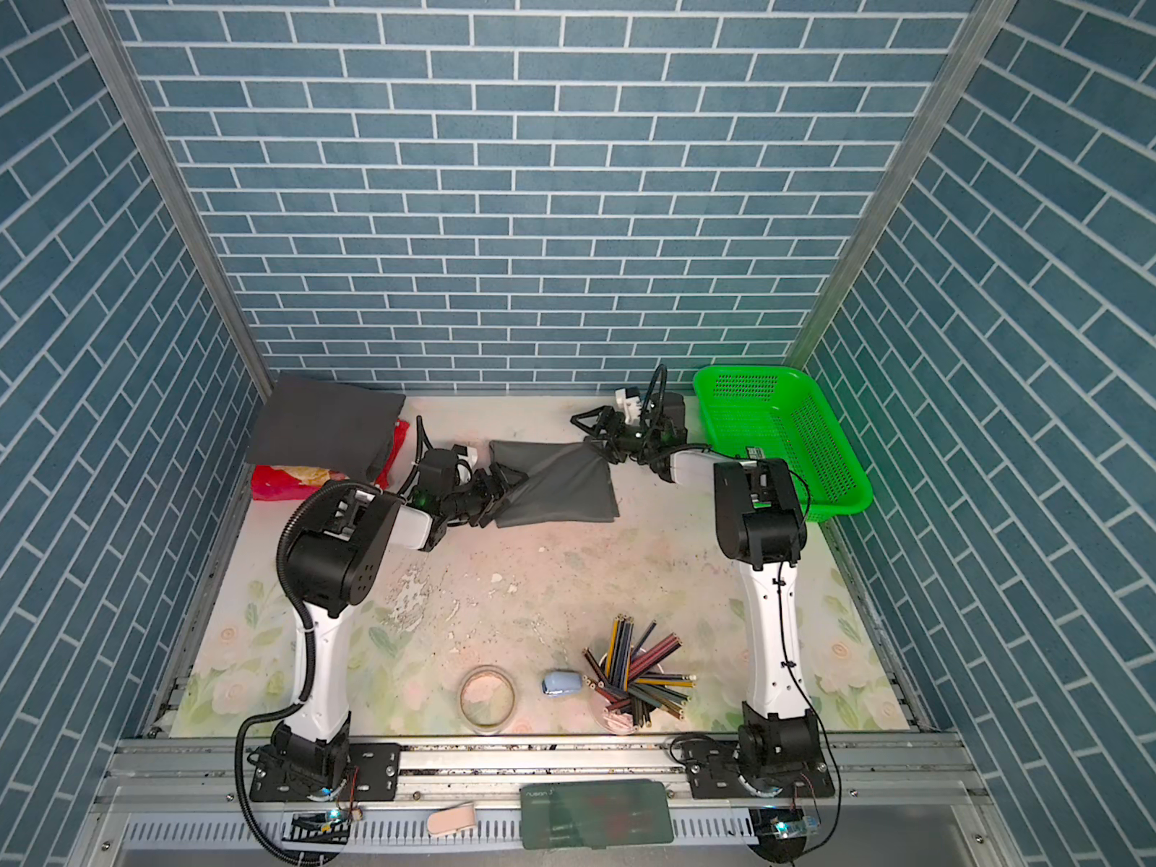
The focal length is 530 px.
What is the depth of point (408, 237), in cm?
97.6
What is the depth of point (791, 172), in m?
0.89
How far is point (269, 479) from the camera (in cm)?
100.0
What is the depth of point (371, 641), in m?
0.88
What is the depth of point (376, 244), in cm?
98.0
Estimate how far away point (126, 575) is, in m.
0.79
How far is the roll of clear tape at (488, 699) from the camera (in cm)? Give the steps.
Edge pixels: (458, 699), (517, 699)
Physical size ≈ 9.1 cm
Size in pixels = 517 - 458 = 59 px
Depth = focal length · physical size / size in pixels = 530 · 9.1 / 59 = 81.7 cm
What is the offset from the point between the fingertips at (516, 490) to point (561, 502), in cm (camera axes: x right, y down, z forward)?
8.7, 2.5, 1.5
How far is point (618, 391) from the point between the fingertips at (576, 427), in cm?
11.1
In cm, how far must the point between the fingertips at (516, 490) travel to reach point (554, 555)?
14.1
